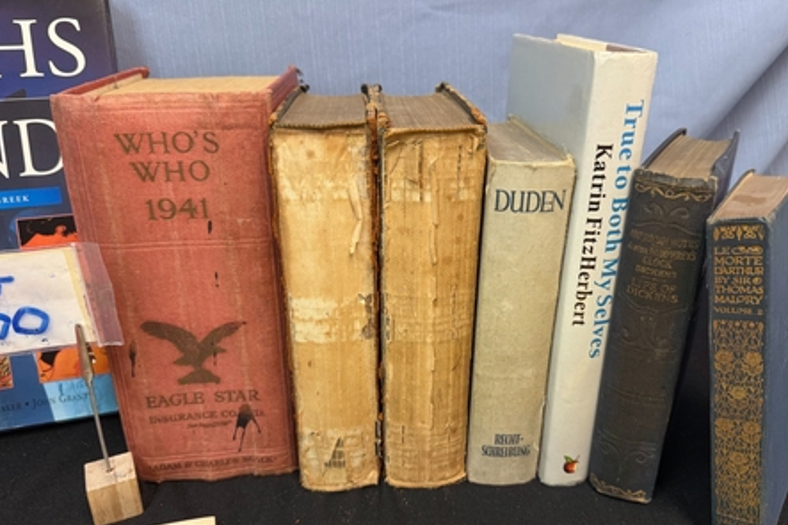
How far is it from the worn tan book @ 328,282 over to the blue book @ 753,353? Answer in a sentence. My estimate is 21.3 centimeters.
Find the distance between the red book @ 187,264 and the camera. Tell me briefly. Depth: 51.7 centimeters.
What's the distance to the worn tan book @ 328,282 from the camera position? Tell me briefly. 51.2 centimeters, roughly.
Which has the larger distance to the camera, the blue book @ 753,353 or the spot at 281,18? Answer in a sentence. The spot at 281,18 is further.
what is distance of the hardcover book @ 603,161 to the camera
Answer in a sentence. That's 49.8 centimeters.
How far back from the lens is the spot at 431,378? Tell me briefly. Depth: 53.6 centimeters.
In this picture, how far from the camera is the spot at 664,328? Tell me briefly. Looks like 50.9 centimeters.
